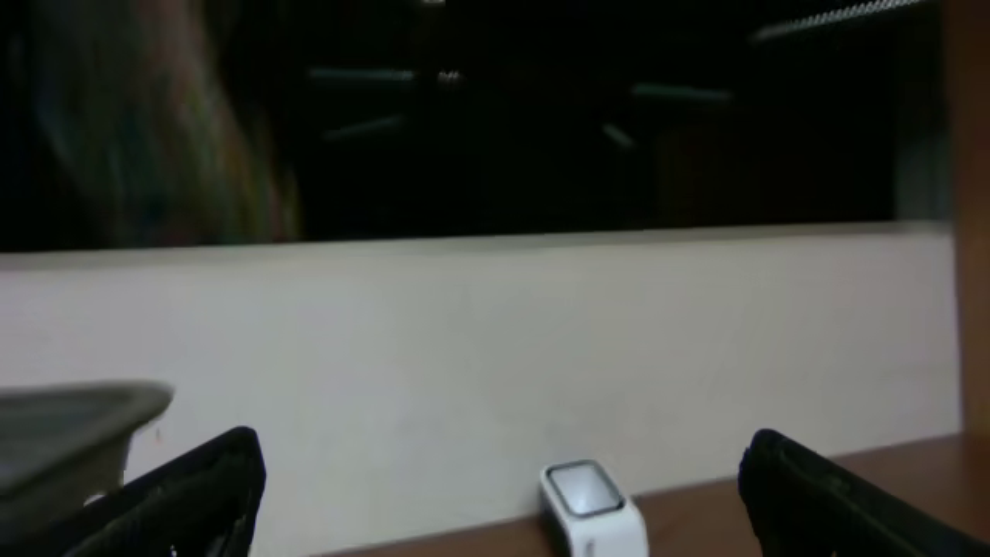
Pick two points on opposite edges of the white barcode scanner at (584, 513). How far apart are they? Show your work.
Physical span ≈ 9.5 cm
Edges: (550, 519), (634, 505)
Span in the image = √((634 - 550)² + (519 - 505)²) = 85 px
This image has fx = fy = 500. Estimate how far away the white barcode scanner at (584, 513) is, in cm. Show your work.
Depth = focal length × physical span / span in the image = 500 × 9.5 / 85 = 55.9 cm
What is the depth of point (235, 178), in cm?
58.1
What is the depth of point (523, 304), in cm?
67.0
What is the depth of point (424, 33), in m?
0.640
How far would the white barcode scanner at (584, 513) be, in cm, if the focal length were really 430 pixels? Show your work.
Depth = focal length × physical span / span in the image = 430 × 9.5 / 85 = 48.1 cm
